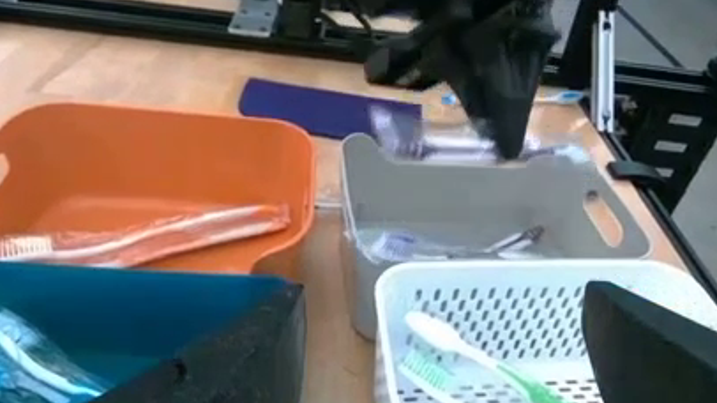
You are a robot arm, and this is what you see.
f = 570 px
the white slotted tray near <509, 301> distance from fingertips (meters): 0.22
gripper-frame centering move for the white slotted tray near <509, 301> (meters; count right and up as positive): 0.06, -0.11
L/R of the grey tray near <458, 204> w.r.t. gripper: right
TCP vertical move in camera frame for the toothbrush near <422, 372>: down
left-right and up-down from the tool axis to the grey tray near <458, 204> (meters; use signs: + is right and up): 0.04, -0.11
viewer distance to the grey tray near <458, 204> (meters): 0.47
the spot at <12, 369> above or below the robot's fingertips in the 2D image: below
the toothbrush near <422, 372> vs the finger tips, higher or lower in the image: lower
